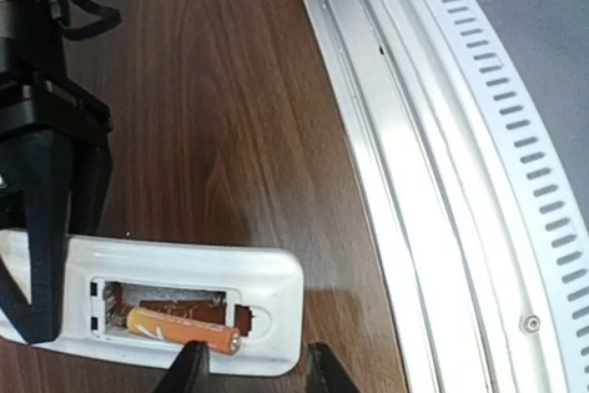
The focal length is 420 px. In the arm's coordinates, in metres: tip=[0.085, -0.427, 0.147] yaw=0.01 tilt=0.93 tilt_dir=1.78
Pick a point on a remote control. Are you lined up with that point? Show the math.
Remote control: pixel (155, 270)
Going straight down, the gripper lands at: (294, 354)
Gap right in the picture ≈ -0.046 m
Gap up in the picture ≈ 0.029 m
Picture right, in the arm's axes = (cos(yaw), sin(yaw)) = (cos(0.01), sin(0.01)) = (1.000, 0.010)
Picture up, in the arm's axes = (-sin(yaw), cos(yaw)) = (-0.010, 1.000)
Move = gap right * picture right + gap up * picture up = -0.046 * (1.000, 0.010) + 0.029 * (-0.010, 1.000) = (-0.046, 0.029) m
New position = tip + move = (0.085, -0.427) + (-0.046, 0.029) = (0.039, -0.398) m
Distance to move = sqrt((-0.046)^2 + 0.029^2) = 0.054 m
Lined up (within 0.02 m)? 0.054 >= 0.02, so no
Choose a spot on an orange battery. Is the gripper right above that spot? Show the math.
Orange battery: pixel (182, 329)
Going straight down, the gripper lands at: (294, 354)
Gap right in the picture ≈ -0.037 m
Gap up in the picture ≈ 0.008 m
Picture right, in the arm's axes = (cos(yaw), sin(yaw)) = (cos(0.01), sin(0.01)) = (1.000, 0.010)
Picture up, in the arm's axes = (-sin(yaw), cos(yaw)) = (-0.010, 1.000)
Move = gap right * picture right + gap up * picture up = -0.037 * (1.000, 0.010) + 0.008 * (-0.010, 1.000) = (-0.037, 0.008) m
New position = tip + move = (0.085, -0.427) + (-0.037, 0.008) = (0.048, -0.419) m
Distance to move = sqrt((-0.037)^2 + 0.008^2) = 0.038 m
Lined up (within 0.02 m)? 0.038 >= 0.02, so no
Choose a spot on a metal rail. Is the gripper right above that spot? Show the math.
Metal rail: pixel (429, 142)
Going straight down, the gripper lands at: (294, 354)
Gap right in the picture ≈ 0.073 m
Gap up in the picture ≈ 0.116 m
Picture right, in the arm's axes = (cos(yaw), sin(yaw)) = (cos(0.01), sin(0.01)) = (1.000, 0.010)
Picture up, in the arm's axes = (-sin(yaw), cos(yaw)) = (-0.010, 1.000)
Move = gap right * picture right + gap up * picture up = 0.073 * (1.000, 0.010) + 0.116 * (-0.010, 1.000) = (0.072, 0.117) m
New position = tip + move = (0.085, -0.427) + (0.072, 0.117) = (0.157, -0.310) m
Distance to move = sqrt(0.072^2 + 0.117^2) = 0.137 m
Lined up (within 0.02 m)? 0.137 >= 0.02, so no
